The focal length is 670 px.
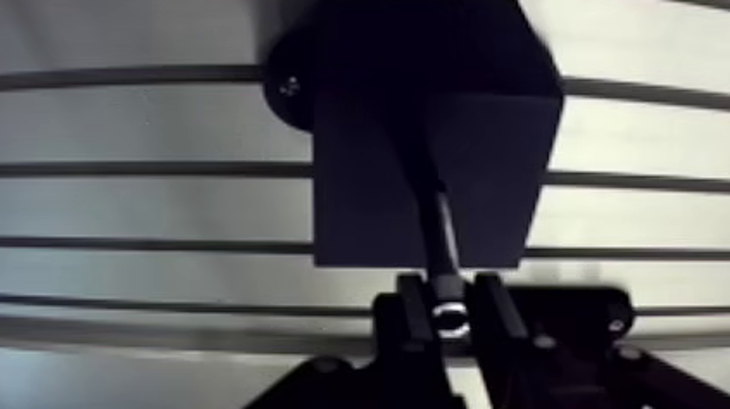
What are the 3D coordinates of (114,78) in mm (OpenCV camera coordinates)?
(-104, -54, 260)

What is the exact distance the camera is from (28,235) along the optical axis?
0.317 m

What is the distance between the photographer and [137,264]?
33.4 cm

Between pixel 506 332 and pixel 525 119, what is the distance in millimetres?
74

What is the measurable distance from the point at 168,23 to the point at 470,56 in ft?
0.384

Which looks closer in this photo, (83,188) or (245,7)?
(245,7)

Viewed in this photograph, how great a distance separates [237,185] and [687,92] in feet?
0.687

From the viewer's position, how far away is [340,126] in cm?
19.5

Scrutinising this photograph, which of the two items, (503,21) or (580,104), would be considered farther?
(580,104)

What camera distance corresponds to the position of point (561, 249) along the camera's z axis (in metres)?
0.335

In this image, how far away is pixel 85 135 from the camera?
0.904ft

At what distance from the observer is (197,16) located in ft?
0.788

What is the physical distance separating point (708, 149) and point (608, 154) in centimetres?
5.4

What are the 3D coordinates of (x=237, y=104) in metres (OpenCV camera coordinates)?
(-0.052, -0.042, 0.269)

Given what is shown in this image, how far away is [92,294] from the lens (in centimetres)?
34.9

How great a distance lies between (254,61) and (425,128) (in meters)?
0.091

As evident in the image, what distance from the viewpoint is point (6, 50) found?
24.3 centimetres

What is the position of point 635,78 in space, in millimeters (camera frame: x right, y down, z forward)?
(115, -54, 261)

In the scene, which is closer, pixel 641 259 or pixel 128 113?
pixel 128 113

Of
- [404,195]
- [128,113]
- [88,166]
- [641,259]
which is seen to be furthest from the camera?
[641,259]

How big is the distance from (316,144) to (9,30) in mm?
147

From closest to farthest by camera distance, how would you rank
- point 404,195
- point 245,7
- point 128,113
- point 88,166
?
point 404,195, point 245,7, point 128,113, point 88,166

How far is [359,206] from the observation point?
0.700 ft
